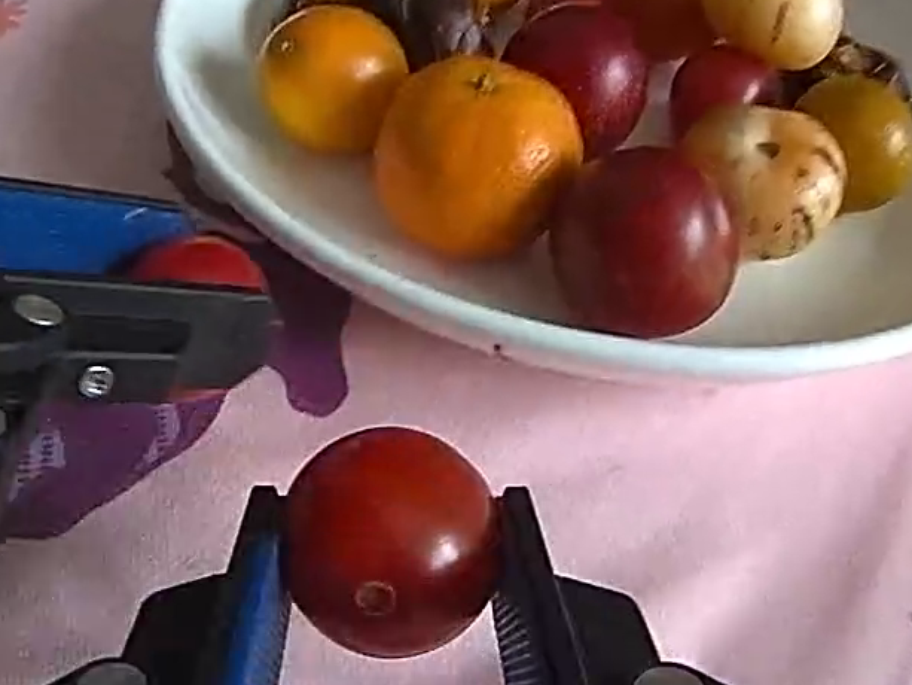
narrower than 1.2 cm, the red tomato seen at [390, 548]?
No.
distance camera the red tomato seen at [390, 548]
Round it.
It's roughly 11 cm from the lens.
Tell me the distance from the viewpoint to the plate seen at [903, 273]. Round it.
It's roughly 20 cm from the lens.
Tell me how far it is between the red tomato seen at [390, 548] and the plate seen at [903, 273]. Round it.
Just about 16 cm.
